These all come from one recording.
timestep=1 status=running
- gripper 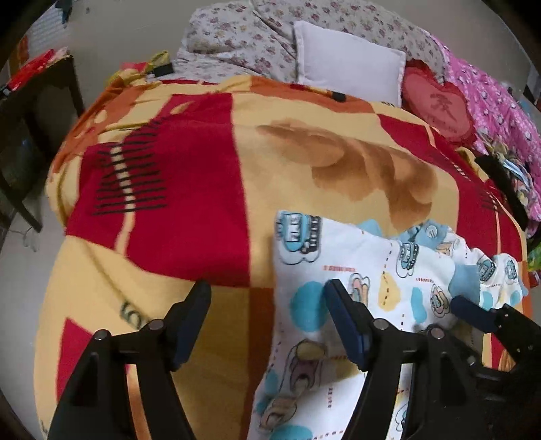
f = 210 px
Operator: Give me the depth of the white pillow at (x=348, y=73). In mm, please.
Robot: 454 millimeters
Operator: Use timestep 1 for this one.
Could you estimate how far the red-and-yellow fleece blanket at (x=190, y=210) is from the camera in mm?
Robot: 175 millimeters
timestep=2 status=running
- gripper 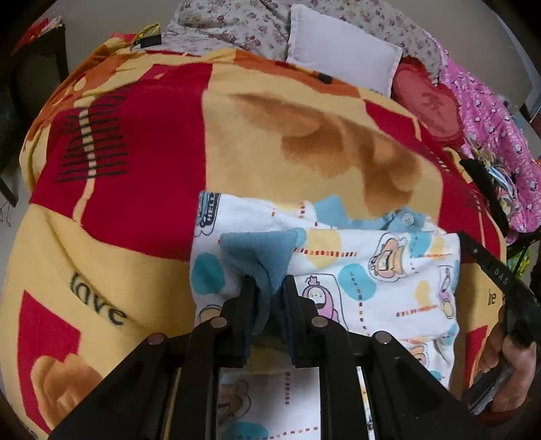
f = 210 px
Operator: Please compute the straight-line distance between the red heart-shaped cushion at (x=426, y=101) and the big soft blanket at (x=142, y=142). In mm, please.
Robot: 848 millimeters
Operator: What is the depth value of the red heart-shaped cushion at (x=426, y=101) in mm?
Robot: 482 millimeters
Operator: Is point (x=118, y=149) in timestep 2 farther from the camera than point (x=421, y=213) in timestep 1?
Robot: no
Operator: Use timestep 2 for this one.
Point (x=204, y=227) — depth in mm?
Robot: 121 millimeters
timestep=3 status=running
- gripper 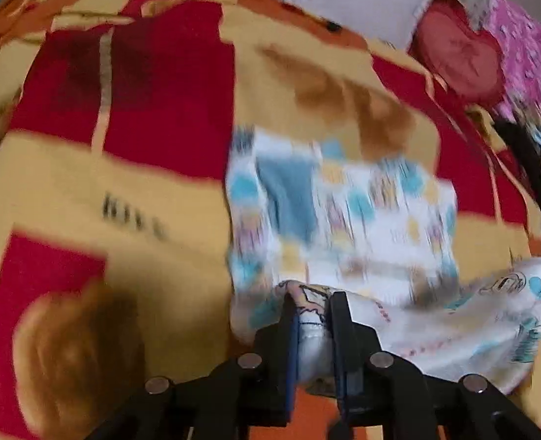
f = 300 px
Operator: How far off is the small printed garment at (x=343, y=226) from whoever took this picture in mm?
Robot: 242 millimeters
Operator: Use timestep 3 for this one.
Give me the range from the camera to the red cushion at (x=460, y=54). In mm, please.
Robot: 671 millimeters
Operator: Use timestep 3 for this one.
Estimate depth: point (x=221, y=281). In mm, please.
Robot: 214 millimeters
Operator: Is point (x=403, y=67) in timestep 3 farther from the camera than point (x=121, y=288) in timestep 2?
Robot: yes
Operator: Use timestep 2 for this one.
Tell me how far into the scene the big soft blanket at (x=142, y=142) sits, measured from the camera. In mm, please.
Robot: 139 millimeters
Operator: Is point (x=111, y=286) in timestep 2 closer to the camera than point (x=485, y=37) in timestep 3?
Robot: yes
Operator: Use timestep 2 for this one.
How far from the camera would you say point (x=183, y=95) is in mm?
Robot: 131 millimeters
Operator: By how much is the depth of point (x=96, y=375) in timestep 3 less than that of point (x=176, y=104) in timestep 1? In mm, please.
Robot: 164 millimeters
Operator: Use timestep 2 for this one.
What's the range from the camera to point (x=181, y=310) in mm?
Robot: 119 millimeters
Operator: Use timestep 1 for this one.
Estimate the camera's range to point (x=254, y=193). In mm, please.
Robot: 167 millimeters
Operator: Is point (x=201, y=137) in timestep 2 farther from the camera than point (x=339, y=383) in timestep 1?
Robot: yes
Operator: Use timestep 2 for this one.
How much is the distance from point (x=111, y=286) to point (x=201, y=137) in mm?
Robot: 127 millimeters
